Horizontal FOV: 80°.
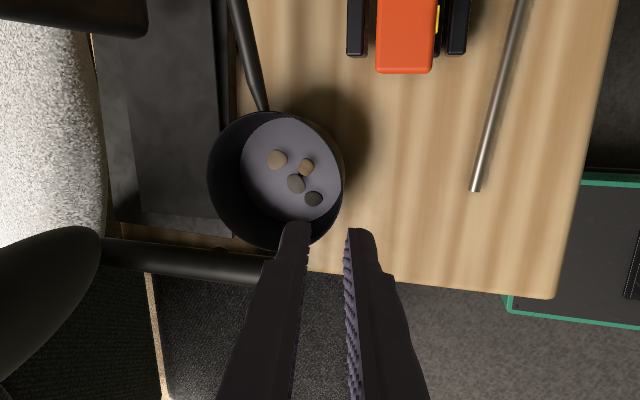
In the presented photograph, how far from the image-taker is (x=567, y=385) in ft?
4.403

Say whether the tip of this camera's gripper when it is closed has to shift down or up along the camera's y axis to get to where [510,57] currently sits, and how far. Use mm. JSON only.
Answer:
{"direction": "up", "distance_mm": 186}

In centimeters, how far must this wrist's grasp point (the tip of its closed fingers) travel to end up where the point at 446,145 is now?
38.8

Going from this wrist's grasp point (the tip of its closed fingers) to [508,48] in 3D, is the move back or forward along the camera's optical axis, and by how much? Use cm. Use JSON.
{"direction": "forward", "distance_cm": 27.7}

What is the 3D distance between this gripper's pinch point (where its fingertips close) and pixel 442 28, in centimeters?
38.6

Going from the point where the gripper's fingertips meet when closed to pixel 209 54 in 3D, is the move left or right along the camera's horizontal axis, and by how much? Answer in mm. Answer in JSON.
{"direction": "left", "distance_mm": 151}

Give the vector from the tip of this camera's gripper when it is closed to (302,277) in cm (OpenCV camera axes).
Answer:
(-0.9, 0.6, -4.6)

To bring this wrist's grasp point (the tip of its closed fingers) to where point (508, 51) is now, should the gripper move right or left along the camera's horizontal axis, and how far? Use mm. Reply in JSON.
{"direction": "right", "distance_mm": 217}

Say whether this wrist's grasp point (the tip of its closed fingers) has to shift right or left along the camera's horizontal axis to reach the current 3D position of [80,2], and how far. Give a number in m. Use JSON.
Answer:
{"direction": "left", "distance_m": 0.234}

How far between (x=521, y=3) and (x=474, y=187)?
0.218 m

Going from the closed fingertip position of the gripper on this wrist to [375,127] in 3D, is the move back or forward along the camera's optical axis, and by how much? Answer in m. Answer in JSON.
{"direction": "forward", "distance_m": 0.355}

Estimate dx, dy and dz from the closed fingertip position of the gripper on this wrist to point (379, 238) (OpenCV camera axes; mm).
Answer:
(86, 39, 399)

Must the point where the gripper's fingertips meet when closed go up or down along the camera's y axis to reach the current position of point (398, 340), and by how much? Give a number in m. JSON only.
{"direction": "down", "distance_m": 0.017}

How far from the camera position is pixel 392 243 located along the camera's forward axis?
56.4 centimetres

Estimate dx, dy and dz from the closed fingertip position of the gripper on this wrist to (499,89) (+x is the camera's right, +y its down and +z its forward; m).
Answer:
(0.213, -0.152, 0.291)

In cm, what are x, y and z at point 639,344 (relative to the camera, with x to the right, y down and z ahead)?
(104.4, 47.2, 124.2)

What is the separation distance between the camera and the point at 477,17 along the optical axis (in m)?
0.456

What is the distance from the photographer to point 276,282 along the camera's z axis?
0.377 ft
